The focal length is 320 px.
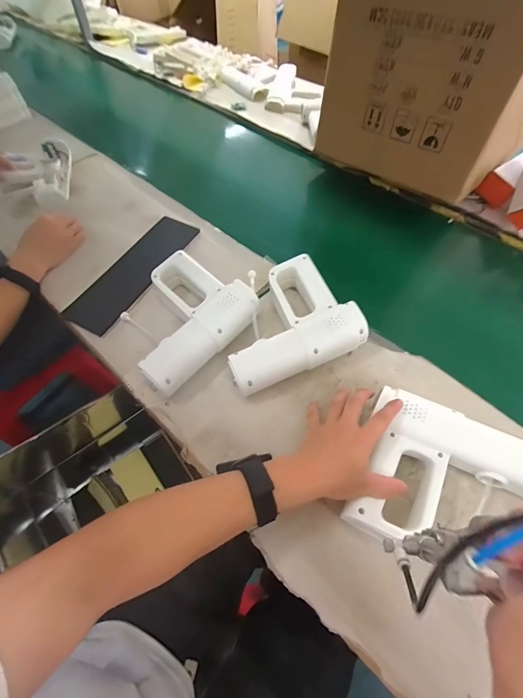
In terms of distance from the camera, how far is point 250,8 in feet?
5.56

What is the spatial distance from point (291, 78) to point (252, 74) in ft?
0.62

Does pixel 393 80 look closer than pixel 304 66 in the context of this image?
Yes

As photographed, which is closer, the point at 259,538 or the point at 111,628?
the point at 259,538

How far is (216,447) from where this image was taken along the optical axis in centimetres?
44.3

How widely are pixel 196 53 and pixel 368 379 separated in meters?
1.48

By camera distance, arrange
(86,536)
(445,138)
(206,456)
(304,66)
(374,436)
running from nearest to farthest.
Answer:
1. (86,536)
2. (374,436)
3. (206,456)
4. (445,138)
5. (304,66)

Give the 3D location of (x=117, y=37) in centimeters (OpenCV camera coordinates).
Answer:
(-73.4, -159.1, 164.1)

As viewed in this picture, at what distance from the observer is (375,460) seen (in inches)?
15.32

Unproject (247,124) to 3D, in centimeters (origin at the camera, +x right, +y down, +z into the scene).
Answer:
(-4.8, -76.0, 108.6)

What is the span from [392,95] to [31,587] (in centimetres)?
90.6

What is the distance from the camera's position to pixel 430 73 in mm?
583

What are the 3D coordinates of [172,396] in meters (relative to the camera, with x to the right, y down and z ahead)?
(-0.131, 0.070, 0.475)

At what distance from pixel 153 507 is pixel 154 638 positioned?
0.940 feet

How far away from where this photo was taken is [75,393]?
136.0cm

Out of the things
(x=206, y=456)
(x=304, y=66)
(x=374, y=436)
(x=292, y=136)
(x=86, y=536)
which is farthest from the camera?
(x=304, y=66)

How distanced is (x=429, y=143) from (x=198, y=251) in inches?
20.14

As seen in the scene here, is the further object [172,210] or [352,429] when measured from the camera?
[172,210]

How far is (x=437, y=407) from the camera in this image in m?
0.41

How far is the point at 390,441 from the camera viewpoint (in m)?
0.41

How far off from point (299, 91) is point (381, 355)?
1.08 meters

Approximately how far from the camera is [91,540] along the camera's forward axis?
27.7cm

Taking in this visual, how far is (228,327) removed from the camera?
0.50 meters
